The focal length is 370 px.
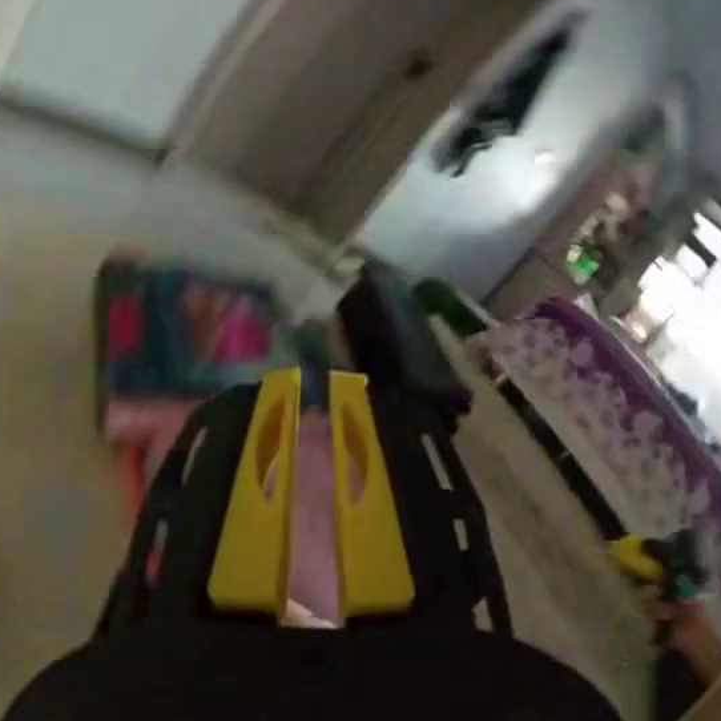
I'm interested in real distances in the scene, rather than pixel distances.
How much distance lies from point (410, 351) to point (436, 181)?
62.82 inches

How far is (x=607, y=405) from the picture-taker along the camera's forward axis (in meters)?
1.12

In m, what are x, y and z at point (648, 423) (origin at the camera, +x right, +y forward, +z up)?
(0.958, 1.028, -0.196)

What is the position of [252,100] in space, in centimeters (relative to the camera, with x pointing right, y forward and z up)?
(-46.4, 141.4, 118.0)

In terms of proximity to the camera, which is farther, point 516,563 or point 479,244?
point 479,244

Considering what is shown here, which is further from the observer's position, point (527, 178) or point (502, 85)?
point (527, 178)

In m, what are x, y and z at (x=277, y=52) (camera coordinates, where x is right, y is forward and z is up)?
(-0.334, 1.303, 1.362)

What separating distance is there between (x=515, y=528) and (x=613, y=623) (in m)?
0.50

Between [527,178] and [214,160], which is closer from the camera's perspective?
[214,160]

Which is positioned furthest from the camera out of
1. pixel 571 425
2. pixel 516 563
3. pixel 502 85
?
pixel 502 85

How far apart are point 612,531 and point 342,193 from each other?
1.95 m

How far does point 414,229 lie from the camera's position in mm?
2121

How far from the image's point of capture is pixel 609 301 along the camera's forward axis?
2.93m

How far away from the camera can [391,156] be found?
68.51 inches

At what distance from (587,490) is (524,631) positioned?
2.380 ft

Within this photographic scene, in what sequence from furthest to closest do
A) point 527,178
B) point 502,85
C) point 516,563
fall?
1. point 527,178
2. point 502,85
3. point 516,563

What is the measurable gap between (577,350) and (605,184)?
2.28 meters

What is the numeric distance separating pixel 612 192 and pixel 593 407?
2.38m

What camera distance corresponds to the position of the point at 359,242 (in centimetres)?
198.4

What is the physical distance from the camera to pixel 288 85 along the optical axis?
1.45 metres

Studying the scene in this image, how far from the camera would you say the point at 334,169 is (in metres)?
1.92

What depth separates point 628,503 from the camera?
3.281 feet

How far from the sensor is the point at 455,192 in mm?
2060
